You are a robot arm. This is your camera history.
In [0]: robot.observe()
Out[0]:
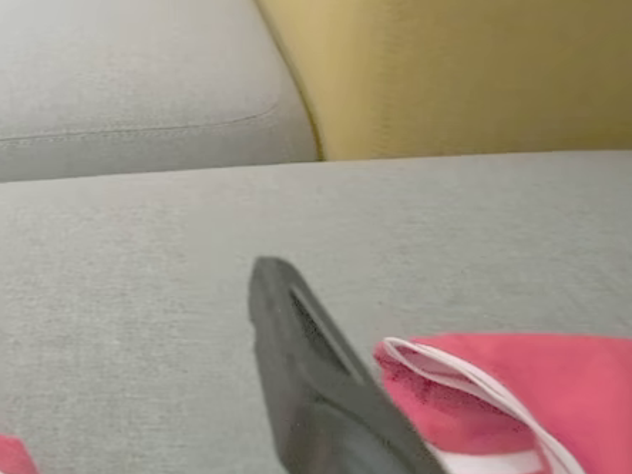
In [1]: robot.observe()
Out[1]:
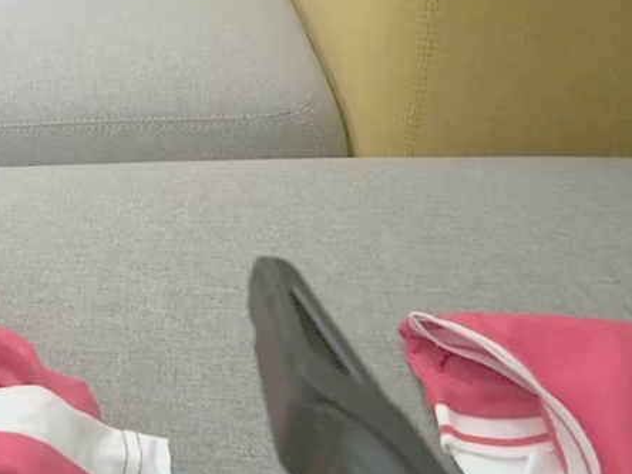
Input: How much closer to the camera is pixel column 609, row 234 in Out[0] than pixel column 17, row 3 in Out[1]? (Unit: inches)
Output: 16.7 in
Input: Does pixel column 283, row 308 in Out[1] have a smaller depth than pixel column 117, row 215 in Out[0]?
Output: yes
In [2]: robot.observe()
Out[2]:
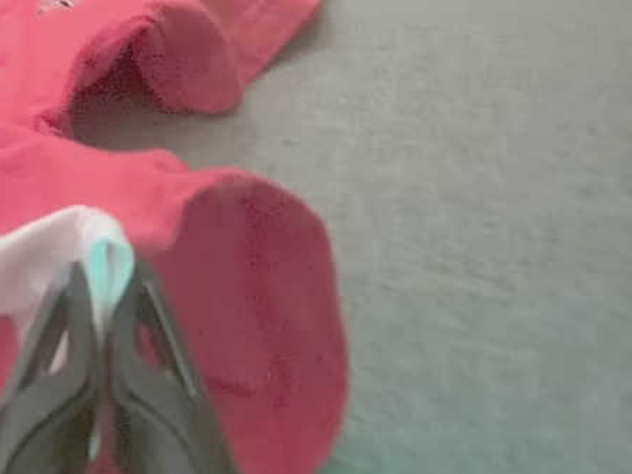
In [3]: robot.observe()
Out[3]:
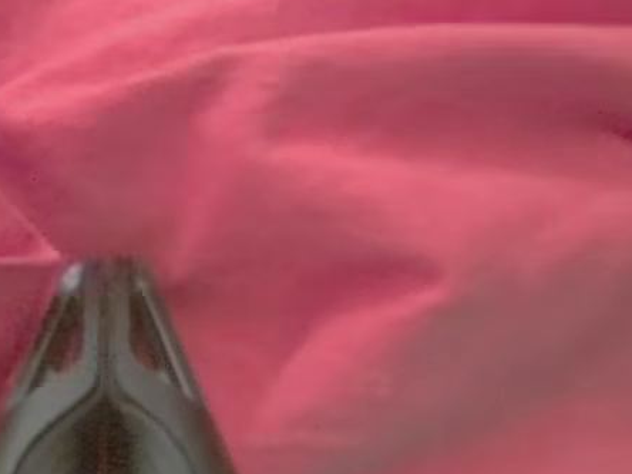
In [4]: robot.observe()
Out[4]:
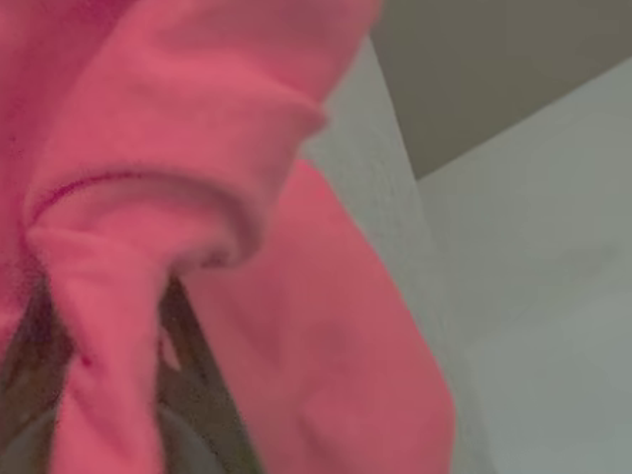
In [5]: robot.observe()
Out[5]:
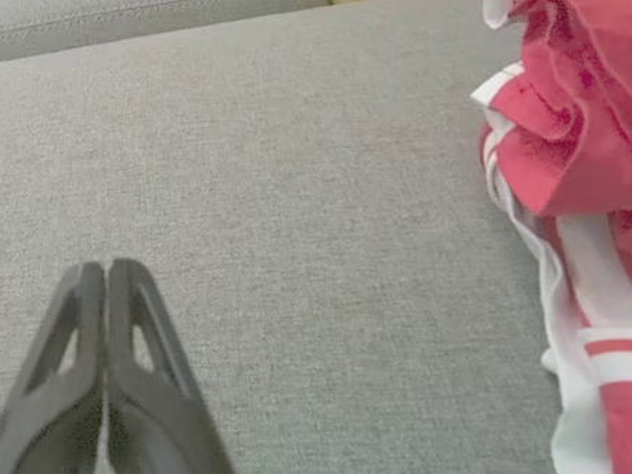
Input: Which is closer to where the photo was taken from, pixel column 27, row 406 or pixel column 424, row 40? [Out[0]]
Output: pixel column 27, row 406
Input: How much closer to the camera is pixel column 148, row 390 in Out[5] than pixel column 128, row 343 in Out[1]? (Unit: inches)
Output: 9.2 in
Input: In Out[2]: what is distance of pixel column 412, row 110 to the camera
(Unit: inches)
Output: 8.8 in
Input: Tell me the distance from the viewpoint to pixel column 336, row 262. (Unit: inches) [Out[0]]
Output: 14.2 in
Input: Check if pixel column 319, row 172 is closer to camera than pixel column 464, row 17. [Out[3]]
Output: yes
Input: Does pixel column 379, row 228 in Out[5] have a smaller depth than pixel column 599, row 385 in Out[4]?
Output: yes
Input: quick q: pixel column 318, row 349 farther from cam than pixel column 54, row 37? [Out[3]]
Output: no
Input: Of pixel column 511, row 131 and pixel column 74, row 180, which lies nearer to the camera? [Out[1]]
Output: pixel column 74, row 180
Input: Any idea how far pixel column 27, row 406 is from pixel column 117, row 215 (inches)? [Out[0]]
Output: 6.2 in
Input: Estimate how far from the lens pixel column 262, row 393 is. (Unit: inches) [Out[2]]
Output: 5.1 in
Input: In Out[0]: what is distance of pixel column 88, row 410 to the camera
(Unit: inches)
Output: 10.3 in
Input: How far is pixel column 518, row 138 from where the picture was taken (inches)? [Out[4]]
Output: 23.8 in
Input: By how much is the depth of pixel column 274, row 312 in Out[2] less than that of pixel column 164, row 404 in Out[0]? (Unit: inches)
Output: 5.6 in
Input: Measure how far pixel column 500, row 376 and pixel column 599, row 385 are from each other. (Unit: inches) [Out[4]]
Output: 2.7 in
